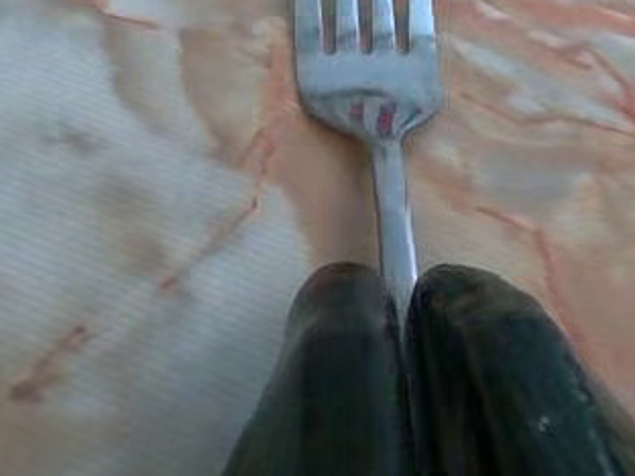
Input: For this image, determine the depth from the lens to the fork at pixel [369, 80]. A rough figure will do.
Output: 0.13 metres, roughly.
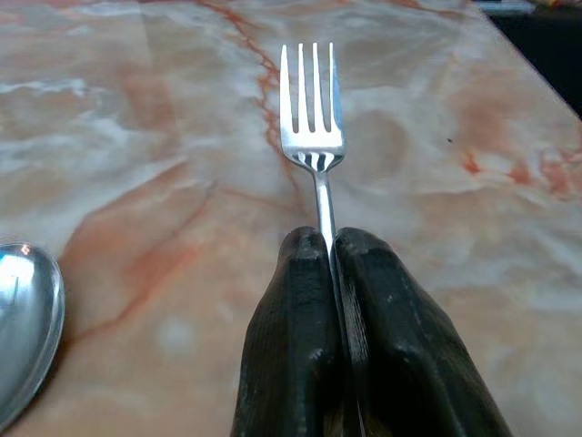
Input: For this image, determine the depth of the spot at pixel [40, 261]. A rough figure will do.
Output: 0.12 metres, roughly.
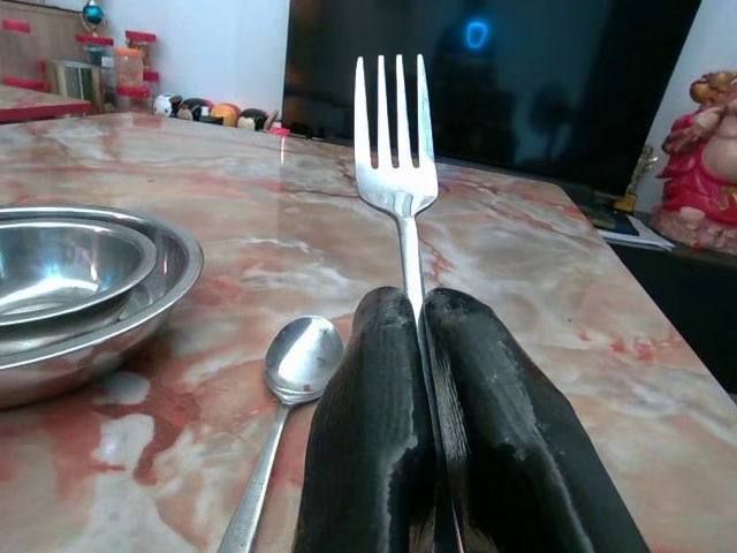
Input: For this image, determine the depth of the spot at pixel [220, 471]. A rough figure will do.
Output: 0.19 metres, roughly.
